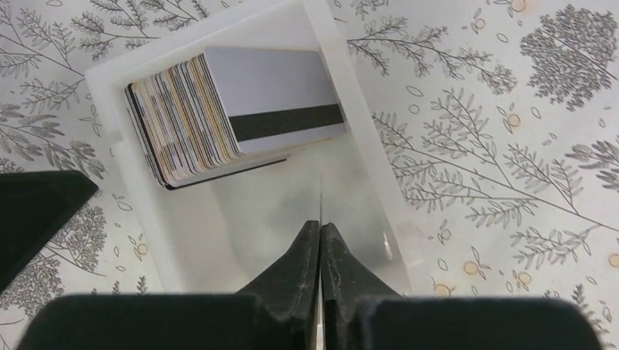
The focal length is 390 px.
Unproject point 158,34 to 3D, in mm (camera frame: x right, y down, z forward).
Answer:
(-102, -95, 267)

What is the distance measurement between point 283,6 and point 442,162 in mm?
135

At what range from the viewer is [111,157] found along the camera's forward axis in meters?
0.271

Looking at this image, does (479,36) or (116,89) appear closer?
(116,89)

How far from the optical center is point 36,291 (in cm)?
27.8

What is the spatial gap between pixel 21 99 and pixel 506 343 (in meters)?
0.339

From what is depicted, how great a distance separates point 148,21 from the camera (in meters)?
0.267

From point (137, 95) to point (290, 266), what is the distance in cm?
13.7

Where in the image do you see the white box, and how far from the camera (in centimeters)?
(243, 206), 25.9 centimeters

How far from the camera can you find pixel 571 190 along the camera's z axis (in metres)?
0.233

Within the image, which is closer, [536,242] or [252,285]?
[252,285]

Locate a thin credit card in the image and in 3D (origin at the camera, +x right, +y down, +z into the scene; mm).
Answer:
(321, 208), at (8, 22, 253)

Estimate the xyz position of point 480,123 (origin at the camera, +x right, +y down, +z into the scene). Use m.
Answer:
(0.108, -0.032, 0.240)

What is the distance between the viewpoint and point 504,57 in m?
0.238

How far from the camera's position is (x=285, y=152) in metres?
0.225

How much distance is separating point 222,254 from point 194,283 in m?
0.051

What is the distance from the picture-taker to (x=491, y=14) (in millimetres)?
239

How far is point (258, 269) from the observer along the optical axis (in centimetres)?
25.8

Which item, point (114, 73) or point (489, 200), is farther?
point (489, 200)
